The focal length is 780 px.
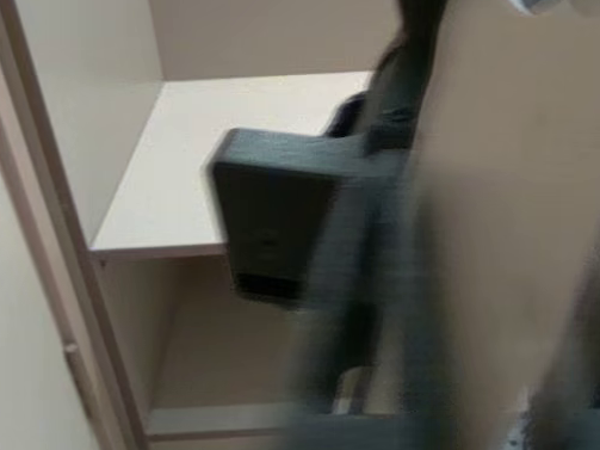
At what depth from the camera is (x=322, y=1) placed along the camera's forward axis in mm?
1216

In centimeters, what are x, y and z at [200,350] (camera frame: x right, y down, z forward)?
(-15.0, 19.4, 123.2)

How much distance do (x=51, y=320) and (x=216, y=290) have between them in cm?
42.7

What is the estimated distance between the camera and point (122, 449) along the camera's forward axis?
109.0 centimetres

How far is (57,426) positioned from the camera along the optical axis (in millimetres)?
923

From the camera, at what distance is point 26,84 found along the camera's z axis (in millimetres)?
829

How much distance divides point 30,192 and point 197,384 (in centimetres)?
44.9

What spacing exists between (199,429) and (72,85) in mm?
507

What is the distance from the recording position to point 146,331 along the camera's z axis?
1.14m

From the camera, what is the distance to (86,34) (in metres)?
0.97

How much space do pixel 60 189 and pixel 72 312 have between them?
15.1 centimetres

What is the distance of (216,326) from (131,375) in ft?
0.71

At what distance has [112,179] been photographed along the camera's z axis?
1050mm

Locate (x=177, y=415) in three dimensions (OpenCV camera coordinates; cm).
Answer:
(-17.3, 27.4, 114.3)

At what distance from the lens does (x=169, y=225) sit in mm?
990

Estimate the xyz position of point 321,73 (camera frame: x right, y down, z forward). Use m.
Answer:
(0.038, -0.252, 1.287)

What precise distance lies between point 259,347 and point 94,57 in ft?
1.64

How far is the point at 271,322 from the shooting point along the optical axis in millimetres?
1251
